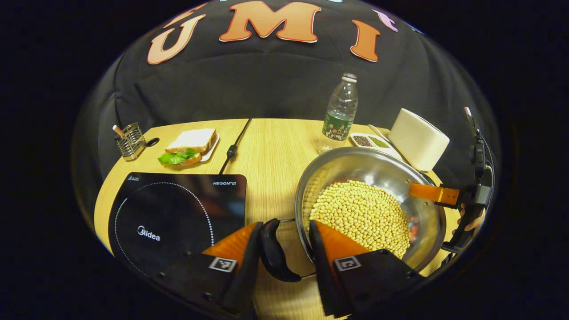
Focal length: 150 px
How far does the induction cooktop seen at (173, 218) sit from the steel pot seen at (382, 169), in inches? It's about 13.8 inches.
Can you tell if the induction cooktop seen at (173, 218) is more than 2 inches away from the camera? Yes
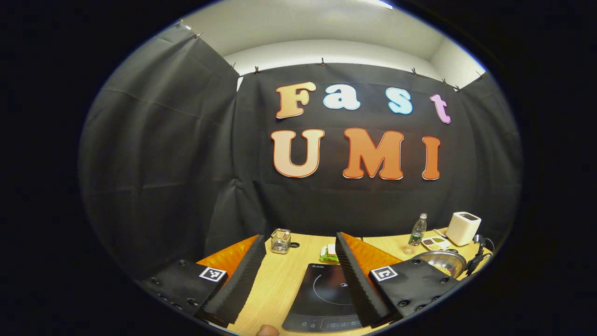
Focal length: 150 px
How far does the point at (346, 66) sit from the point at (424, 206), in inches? It's about 45.0 inches.
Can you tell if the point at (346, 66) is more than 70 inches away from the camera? No
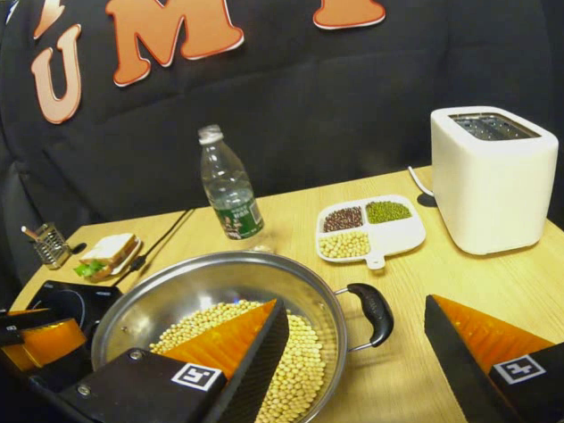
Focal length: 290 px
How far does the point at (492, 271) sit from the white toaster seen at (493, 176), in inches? It's about 5.2 inches.
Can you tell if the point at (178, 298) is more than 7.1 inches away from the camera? Yes
